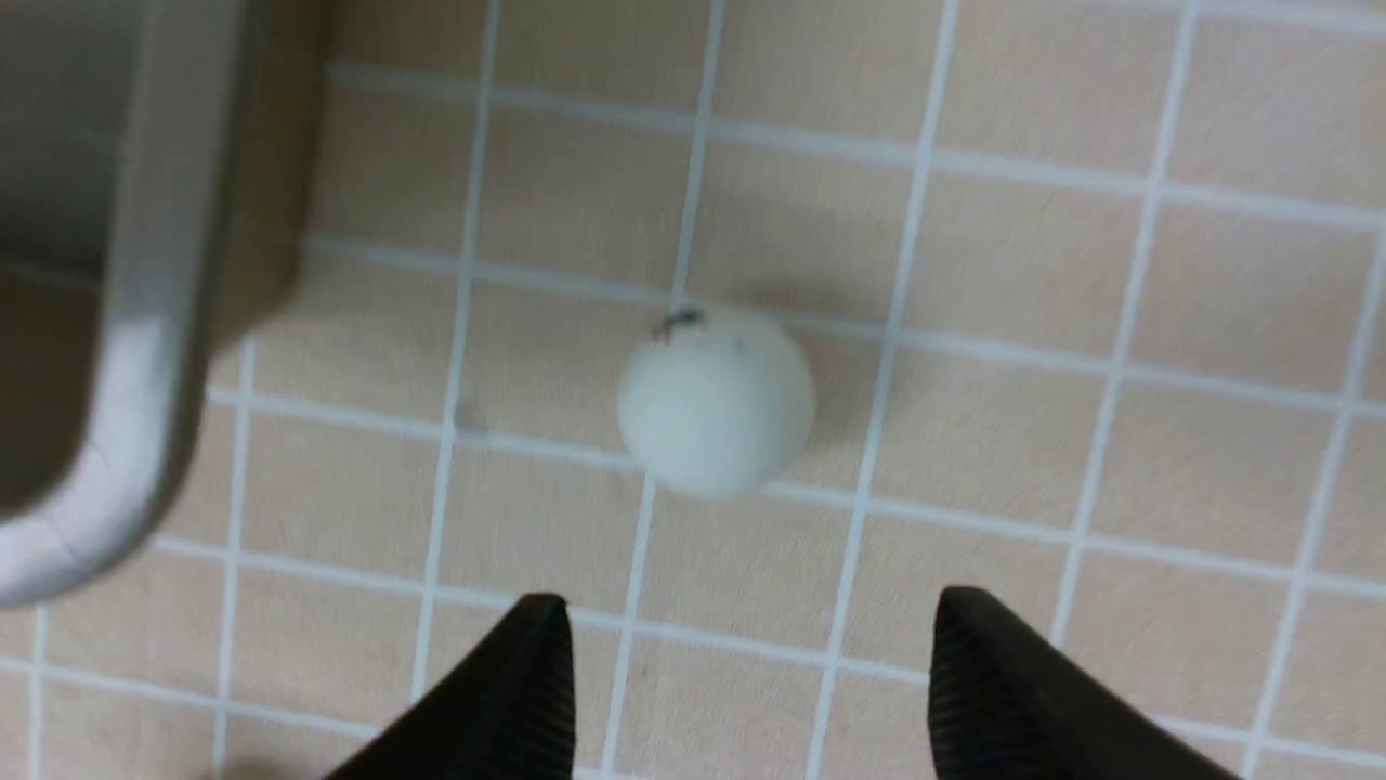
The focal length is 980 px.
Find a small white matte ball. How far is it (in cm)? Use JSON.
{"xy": [715, 407], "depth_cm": 18.7}
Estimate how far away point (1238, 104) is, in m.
0.196
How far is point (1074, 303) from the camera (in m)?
0.205
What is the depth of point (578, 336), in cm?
21.3
